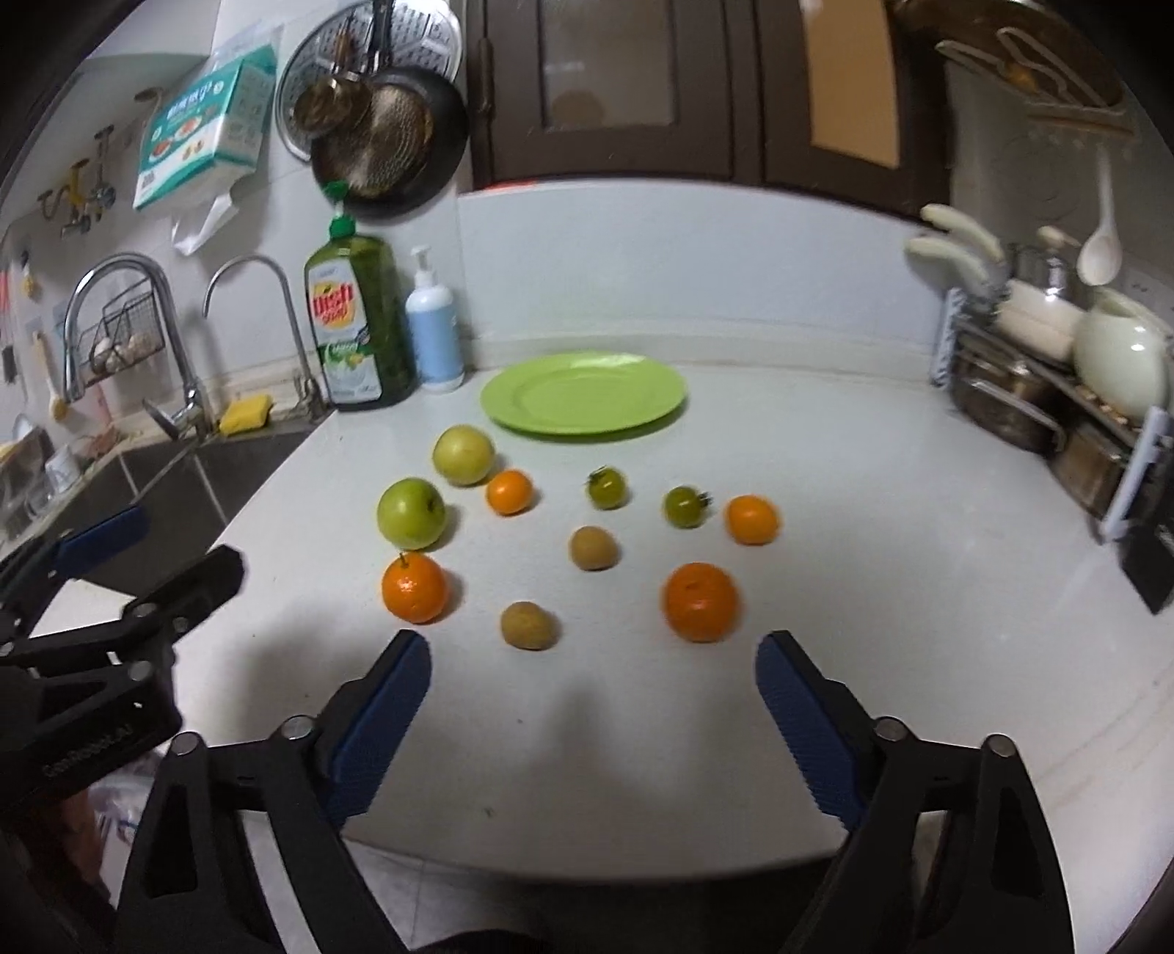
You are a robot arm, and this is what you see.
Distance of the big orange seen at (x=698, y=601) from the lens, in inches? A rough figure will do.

The big orange seen at (x=698, y=601) sits about 9 inches away.

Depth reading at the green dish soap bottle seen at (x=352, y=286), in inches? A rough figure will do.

About 16 inches from the camera.

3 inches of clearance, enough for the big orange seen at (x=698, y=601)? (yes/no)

yes

